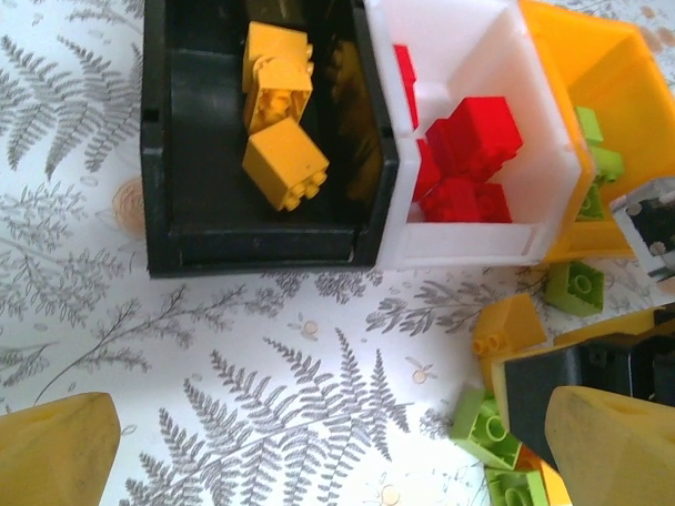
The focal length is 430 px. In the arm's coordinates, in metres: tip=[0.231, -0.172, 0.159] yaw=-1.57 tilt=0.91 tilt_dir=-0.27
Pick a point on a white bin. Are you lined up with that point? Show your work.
White bin: at (464, 245)
Going straight down, the gripper lands at: (239, 427)
Error right in the picture ≈ 0.121 m
Error up in the picture ≈ 0.099 m
Picture right, in the arm's axes = (cos(yaw), sin(yaw)) = (cos(-1.57), sin(-1.57)) = (0.001, -1.000)
Picture up, in the arm's axes = (-sin(yaw), cos(yaw)) = (1.000, 0.001)
Move = error right × picture right + error up × picture up = 0.121 × (0.001, -1.000) + 0.099 × (1.000, 0.001) = (0.099, -0.121) m
New position = tip + move = (0.231, -0.172) + (0.099, -0.121) = (0.330, -0.293) m
Distance to move = √(0.099² + (-0.121)²) = 0.156 m
Lined up (within 0.02 m)? 0.156 ≥ 0.02, so no
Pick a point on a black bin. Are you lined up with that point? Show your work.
Black bin: at (198, 184)
Going straight down, the gripper lands at: (239, 427)
Error right in the picture ≈ -0.034 m
Error up in the picture ≈ 0.136 m
Picture right, in the arm's axes = (cos(yaw), sin(yaw)) = (cos(-1.57), sin(-1.57)) = (0.001, -1.000)
Picture up, in the arm's axes = (-sin(yaw), cos(yaw)) = (1.000, 0.001)
Move = error right × picture right + error up × picture up = -0.034 × (0.001, -1.000) + 0.136 × (1.000, 0.001) = (0.136, 0.034) m
New position = tip + move = (0.231, -0.172) + (0.136, 0.034) = (0.367, -0.138) m
Distance to move = √(0.136² + 0.034²) = 0.140 m
Lined up (within 0.02 m)? 0.140 ≥ 0.02, so no
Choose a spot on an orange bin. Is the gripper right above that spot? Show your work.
Orange bin: at (586, 73)
Going straight down, the gripper lands at: (239, 427)
Error right in the picture ≈ 0.266 m
Error up in the picture ≈ 0.273 m
Picture right, in the arm's axes = (cos(yaw), sin(yaw)) = (cos(-1.57), sin(-1.57)) = (0.001, -1.000)
Picture up, in the arm's axes = (-sin(yaw), cos(yaw)) = (1.000, 0.001)
Move = error right × picture right + error up × picture up = 0.266 × (0.001, -1.000) + 0.273 × (1.000, 0.001) = (0.273, -0.266) m
New position = tip + move = (0.231, -0.172) + (0.273, -0.266) = (0.504, -0.438) m
Distance to move = √(0.273² + (-0.266)²) = 0.381 m
Lined up (within 0.02 m)? 0.381 ≥ 0.02, so no
